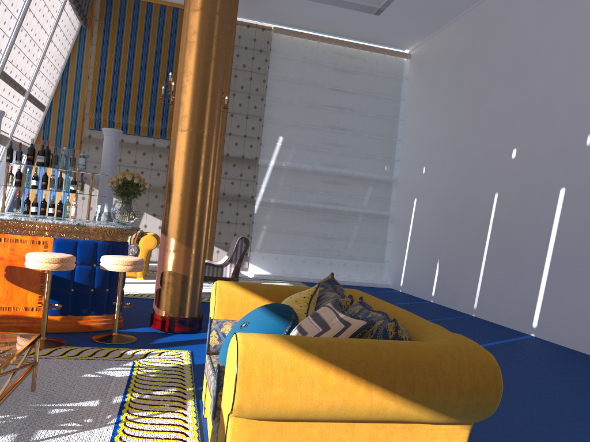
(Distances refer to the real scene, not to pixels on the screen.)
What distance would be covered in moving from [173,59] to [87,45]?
1794 millimetres

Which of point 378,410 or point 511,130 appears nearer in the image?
point 378,410

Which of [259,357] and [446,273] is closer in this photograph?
[259,357]

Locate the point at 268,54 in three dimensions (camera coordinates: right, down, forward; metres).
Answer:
(-0.87, -3.98, 11.86)

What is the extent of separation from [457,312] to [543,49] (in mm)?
4541

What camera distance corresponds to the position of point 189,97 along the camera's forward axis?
530 cm

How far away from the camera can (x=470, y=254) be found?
30.1 ft

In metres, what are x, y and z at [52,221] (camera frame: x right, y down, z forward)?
(-2.34, -0.04, 4.73)

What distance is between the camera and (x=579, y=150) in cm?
689

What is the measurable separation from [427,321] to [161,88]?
10127mm

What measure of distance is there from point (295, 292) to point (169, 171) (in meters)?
2.68

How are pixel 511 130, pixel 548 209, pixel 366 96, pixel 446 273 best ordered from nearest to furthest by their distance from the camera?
pixel 548 209
pixel 511 130
pixel 446 273
pixel 366 96

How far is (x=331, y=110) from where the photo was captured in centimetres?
1209

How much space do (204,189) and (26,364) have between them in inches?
102

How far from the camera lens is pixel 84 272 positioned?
4954mm

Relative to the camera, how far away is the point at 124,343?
4.68m

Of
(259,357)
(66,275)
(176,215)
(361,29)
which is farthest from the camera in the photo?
(361,29)

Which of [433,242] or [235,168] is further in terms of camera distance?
[235,168]

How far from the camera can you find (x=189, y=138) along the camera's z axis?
5297 millimetres

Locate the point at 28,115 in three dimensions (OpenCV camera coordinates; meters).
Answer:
(-5.31, -2.12, 9.79)

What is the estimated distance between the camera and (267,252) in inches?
464

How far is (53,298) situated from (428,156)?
27.4 feet

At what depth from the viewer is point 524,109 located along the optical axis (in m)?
8.12
